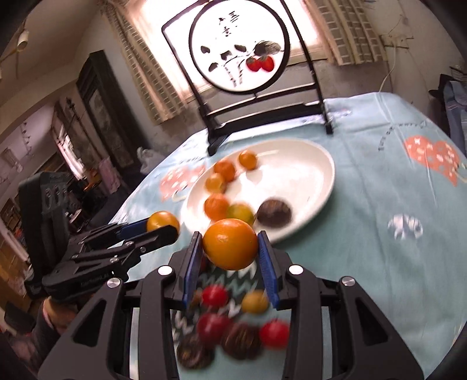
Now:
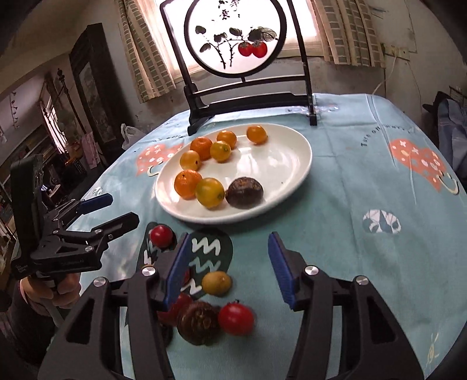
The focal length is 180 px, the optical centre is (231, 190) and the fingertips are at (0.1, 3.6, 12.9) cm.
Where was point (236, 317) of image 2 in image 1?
[276, 332]
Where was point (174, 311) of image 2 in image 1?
[218, 332]
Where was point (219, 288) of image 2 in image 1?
[258, 306]
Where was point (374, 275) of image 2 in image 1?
[400, 278]
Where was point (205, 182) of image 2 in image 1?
[235, 207]
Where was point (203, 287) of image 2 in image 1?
[243, 307]
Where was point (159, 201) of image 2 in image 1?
[189, 227]
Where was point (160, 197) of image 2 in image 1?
[190, 222]
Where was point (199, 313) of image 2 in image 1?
[242, 333]
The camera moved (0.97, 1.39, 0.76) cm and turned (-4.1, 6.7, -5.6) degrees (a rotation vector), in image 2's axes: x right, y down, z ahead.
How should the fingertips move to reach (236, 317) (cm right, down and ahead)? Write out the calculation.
In image 1: (276, 332)
Lens distortion: too large to triangulate
Depth: about 11.6 cm
Right of the camera: about 0.4 cm
Down from the camera: about 10.0 cm
From the fingertips = (right, down, depth) - fingertips = (0.4, 10.0, 11.6) - (0.1, 3.6, 12.9) = (0.3, 6.4, -1.3) cm
Between the fingers? no
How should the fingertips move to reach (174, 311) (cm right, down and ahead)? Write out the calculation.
In image 1: (218, 332)
Lens distortion: too large to triangulate
Depth: about 12.5 cm
Right of the camera: about -4.9 cm
Down from the camera: about 10.4 cm
From the fingertips = (right, down, depth) - fingertips = (-4.9, 10.4, 12.5) - (0.1, 3.6, 12.9) = (-5.0, 6.8, -0.4) cm
Between the fingers? no
